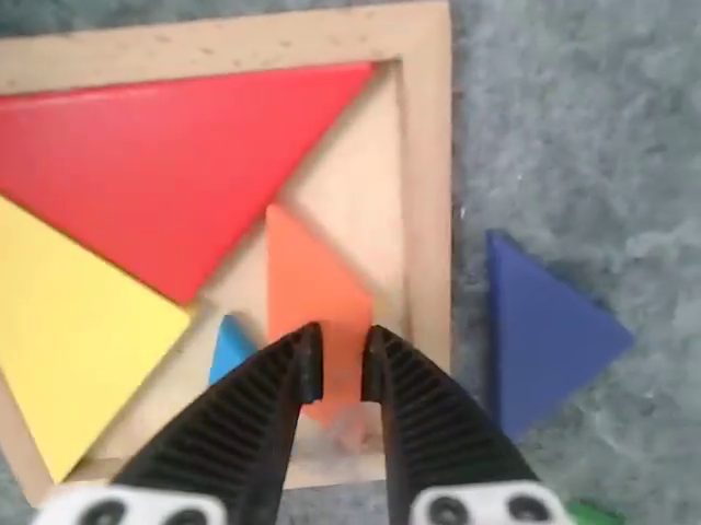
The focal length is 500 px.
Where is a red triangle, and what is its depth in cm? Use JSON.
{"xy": [154, 172], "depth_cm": 11.5}
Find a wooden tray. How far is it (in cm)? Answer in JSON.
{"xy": [370, 188], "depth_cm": 12.4}
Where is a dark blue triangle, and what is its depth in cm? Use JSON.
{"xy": [553, 339], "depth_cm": 13.4}
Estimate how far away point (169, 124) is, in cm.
11.0
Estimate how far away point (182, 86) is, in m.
0.11
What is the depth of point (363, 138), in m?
0.12
